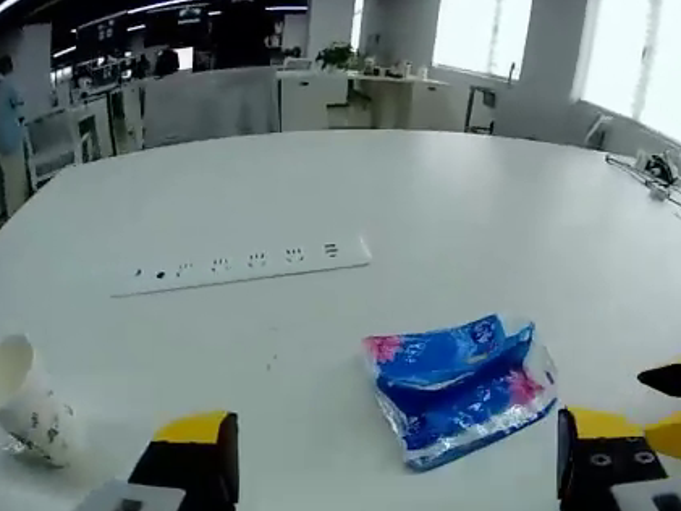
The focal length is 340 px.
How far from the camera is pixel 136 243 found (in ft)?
1.30

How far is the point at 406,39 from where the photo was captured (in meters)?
4.27

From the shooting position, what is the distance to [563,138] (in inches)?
81.07

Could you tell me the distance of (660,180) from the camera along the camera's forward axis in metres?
0.87

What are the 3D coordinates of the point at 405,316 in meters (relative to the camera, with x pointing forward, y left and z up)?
(0.299, -0.057, -0.054)

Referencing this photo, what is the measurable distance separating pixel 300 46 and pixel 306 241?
584.7 centimetres

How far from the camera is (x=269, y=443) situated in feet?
0.65

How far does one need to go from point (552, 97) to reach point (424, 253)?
2.59 metres

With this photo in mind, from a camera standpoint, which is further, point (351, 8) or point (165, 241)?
point (351, 8)

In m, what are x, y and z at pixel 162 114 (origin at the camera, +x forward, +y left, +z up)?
(0.900, 0.573, 0.435)

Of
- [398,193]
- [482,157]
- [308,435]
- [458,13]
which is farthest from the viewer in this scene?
[458,13]

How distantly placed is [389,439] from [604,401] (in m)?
0.18

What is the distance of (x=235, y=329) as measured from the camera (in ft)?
0.93

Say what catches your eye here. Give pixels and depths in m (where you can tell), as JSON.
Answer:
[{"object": "white paper cup", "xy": [12, 395]}, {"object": "tissue pack", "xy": [458, 387], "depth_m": 0.211}, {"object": "table", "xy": [516, 236], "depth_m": 0.423}]

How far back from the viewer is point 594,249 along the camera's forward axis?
401 millimetres

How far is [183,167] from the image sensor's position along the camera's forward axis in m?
0.63

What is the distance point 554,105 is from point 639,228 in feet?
7.29

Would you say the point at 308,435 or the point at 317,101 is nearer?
the point at 308,435
